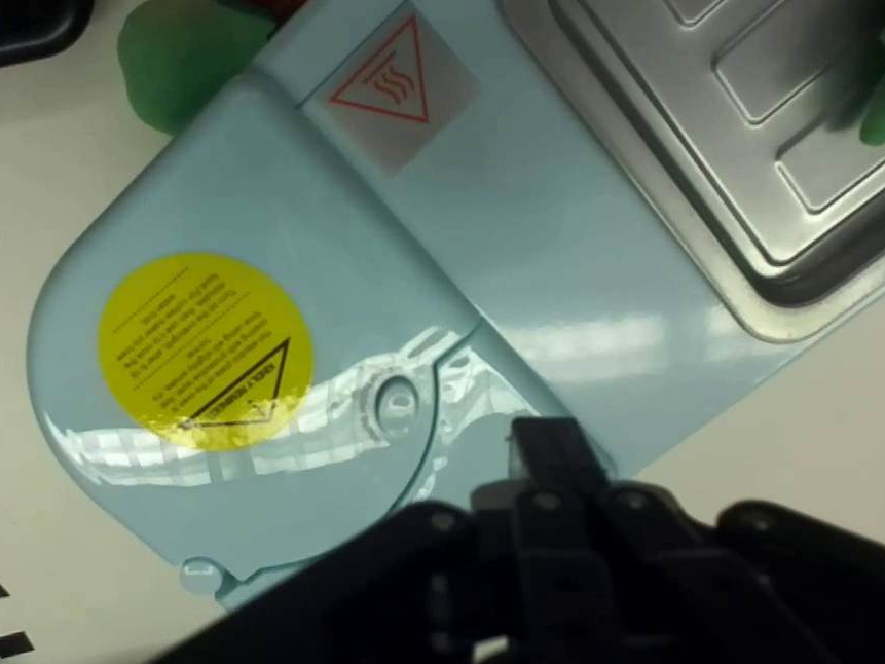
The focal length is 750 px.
**Tell me how wide the round yellow label seen at (205, 342) is. [cm]**
6.4 cm.

**please estimate depth for the round yellow label seen at (205, 342)
[cm]**
22.6 cm.

